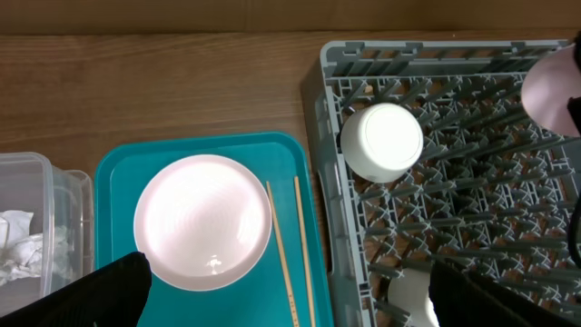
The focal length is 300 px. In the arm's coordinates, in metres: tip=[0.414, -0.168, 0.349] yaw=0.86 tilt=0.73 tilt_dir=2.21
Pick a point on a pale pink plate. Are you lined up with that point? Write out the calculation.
Pale pink plate: at (202, 222)
Spot straight below the gripper: (243, 246)
Error right in the picture ≈ -0.061 m
Error up in the picture ≈ 0.032 m
Picture right, in the arm's axes = (cos(yaw), sin(yaw)) = (cos(0.86), sin(0.86)) = (0.652, 0.758)
Picture up, in the arm's axes = (-sin(yaw), cos(yaw)) = (-0.758, 0.652)
Move = error right × picture right + error up × picture up = -0.061 × (0.652, 0.758) + 0.032 × (-0.758, 0.652) = (-0.064, -0.025) m
Target = tip + move = (0.414, -0.168) + (-0.064, -0.025) = (0.350, -0.193) m
Distance to move = √((-0.064)² + (-0.025)²) = 0.069 m
Lined up (within 0.02 m)? 0.069 ≥ 0.02, so no
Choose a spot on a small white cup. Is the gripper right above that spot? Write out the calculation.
Small white cup: at (382, 135)
Spot straight below the gripper: (243, 246)
Error right in the picture ≈ 0.174 m
Error up in the picture ≈ 0.147 m
Picture right, in the arm's axes = (cos(yaw), sin(yaw)) = (cos(0.86), sin(0.86)) = (0.652, 0.758)
Picture up, in the arm's axes = (-sin(yaw), cos(yaw)) = (-0.758, 0.652)
Move = error right × picture right + error up × picture up = 0.174 × (0.652, 0.758) + 0.147 × (-0.758, 0.652) = (0.002, 0.228) m
Target = tip + move = (0.414, -0.168) + (0.002, 0.228) = (0.416, 0.060) m
Distance to move = √(0.002² + 0.228²) = 0.228 m
Lined up (within 0.02 m)? 0.228 ≥ 0.02, so no
